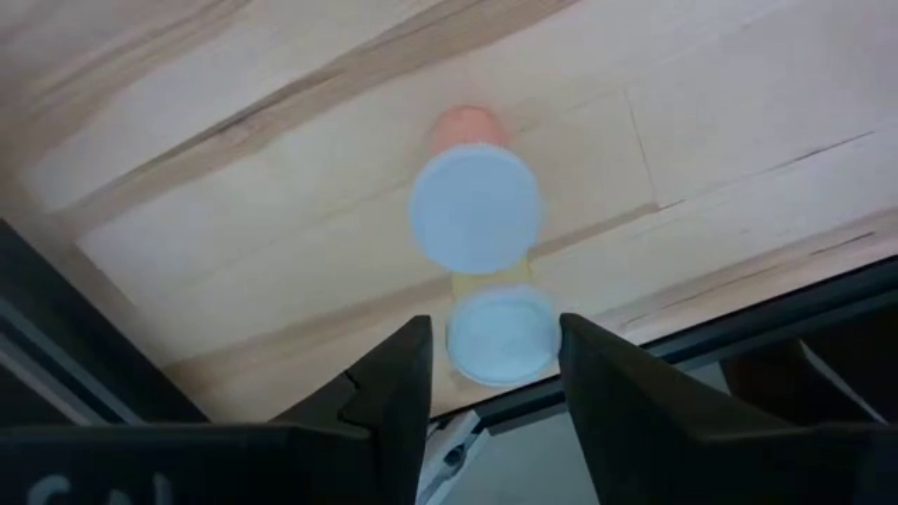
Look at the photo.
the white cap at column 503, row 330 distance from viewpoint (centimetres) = 10
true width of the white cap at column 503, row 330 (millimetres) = 25
